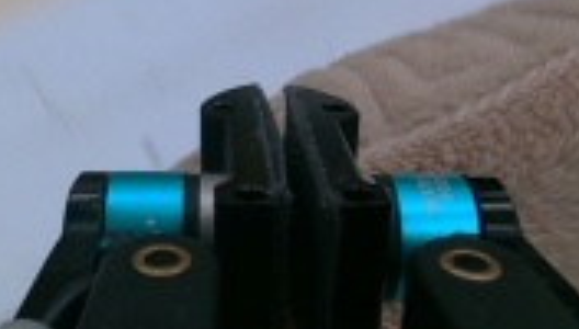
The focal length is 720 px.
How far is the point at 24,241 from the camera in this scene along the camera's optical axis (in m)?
0.233

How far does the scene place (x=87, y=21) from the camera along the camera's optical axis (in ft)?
0.938

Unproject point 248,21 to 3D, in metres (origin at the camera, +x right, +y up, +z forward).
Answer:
(-0.018, 0.059, 0.292)

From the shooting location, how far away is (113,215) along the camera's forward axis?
0.083m

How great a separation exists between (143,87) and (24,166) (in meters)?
0.054

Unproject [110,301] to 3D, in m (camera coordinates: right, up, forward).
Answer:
(-0.016, -0.012, 0.065)

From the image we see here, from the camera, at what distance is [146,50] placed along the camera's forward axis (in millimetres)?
280

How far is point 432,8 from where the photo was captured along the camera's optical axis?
30.3cm

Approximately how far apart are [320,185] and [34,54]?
0.223 m

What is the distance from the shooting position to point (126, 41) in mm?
282

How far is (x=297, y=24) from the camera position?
0.962 feet

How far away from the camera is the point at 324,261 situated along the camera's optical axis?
0.083m

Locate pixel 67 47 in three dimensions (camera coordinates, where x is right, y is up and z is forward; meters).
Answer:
(-0.090, 0.047, 0.278)

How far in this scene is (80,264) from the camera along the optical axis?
7.7 cm
